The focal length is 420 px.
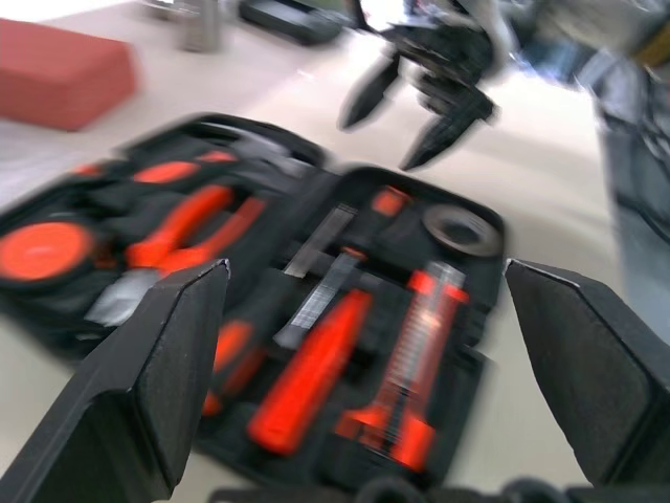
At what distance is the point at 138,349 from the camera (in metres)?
0.063

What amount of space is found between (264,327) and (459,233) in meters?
0.165

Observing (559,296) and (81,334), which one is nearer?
(559,296)

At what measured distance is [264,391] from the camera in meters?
0.199

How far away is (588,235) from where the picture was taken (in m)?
0.359

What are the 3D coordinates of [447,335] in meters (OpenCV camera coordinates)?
(0.064, 0.045, 0.231)

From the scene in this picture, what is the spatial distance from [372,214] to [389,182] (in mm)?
52

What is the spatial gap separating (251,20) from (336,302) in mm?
652

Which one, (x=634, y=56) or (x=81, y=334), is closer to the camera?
(x=81, y=334)

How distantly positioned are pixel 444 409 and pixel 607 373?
144mm

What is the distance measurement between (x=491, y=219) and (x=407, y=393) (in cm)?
16.7

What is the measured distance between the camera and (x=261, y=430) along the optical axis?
0.178m

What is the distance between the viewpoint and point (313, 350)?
8.36 inches

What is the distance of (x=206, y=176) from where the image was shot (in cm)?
30.7

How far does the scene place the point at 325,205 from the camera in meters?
0.310

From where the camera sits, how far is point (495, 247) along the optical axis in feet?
0.964

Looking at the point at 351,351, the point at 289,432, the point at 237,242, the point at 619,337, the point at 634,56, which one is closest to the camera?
the point at 619,337

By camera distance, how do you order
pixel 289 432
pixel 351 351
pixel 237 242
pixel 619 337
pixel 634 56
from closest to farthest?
pixel 619 337 < pixel 289 432 < pixel 351 351 < pixel 237 242 < pixel 634 56

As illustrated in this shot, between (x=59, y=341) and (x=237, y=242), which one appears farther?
(x=237, y=242)

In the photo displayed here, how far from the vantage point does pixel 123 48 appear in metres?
0.435

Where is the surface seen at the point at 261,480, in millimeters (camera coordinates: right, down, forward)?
(-28, 89, 164)

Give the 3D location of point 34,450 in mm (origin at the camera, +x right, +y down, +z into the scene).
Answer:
(-38, 25, 53)

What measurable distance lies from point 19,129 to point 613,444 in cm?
48.1
